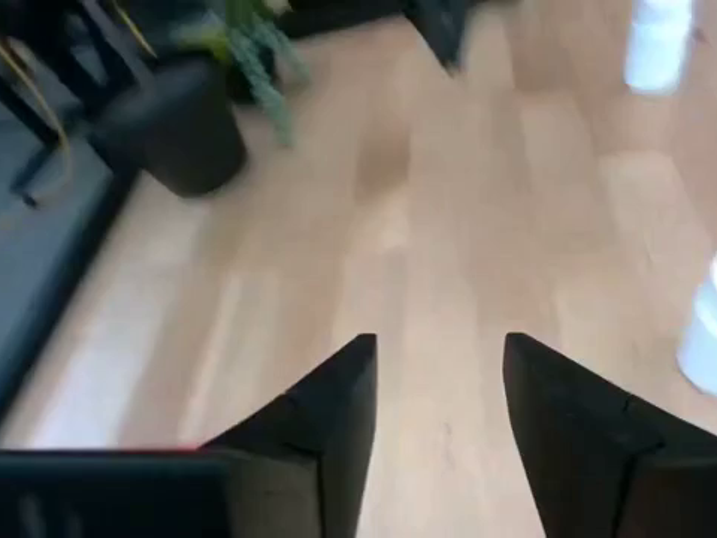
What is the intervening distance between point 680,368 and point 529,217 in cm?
13.2

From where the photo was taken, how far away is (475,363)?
266mm

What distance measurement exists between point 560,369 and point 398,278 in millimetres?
239

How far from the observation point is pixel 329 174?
415mm

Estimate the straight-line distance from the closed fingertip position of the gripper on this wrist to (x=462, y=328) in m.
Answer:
0.180

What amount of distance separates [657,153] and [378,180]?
0.203 metres

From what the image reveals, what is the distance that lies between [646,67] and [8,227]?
255.8 cm

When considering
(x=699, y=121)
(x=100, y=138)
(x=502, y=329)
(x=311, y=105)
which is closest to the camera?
(x=502, y=329)

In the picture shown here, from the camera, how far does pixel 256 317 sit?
34.1 centimetres

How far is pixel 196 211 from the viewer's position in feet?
1.451

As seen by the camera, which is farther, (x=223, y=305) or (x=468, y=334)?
(x=223, y=305)

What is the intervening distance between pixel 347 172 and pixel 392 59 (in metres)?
0.173

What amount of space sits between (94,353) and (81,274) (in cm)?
9.3

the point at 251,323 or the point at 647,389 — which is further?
the point at 251,323

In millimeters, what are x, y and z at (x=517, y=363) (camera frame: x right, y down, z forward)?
(32, 19, 96)

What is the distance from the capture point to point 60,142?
2.605 m

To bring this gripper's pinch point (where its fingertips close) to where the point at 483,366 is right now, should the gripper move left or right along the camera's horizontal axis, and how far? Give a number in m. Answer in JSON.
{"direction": "right", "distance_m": 0.050}

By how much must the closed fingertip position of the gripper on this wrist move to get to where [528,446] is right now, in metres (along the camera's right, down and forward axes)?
(0.014, 0.014, -0.018)

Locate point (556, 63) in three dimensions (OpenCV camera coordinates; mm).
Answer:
(174, -181, 412)

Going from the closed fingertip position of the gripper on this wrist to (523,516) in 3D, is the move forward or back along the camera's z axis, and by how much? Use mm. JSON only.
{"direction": "forward", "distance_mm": 104}

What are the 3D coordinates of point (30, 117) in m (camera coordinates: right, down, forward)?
(-1.624, -0.755, 2.533)

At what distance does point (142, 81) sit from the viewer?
40.2cm

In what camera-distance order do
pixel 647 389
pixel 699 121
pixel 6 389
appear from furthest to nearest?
pixel 6 389 → pixel 699 121 → pixel 647 389

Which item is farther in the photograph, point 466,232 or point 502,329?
point 466,232

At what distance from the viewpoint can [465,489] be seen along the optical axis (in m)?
0.227

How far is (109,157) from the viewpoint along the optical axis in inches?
20.90

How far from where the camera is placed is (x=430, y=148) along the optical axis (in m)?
0.394
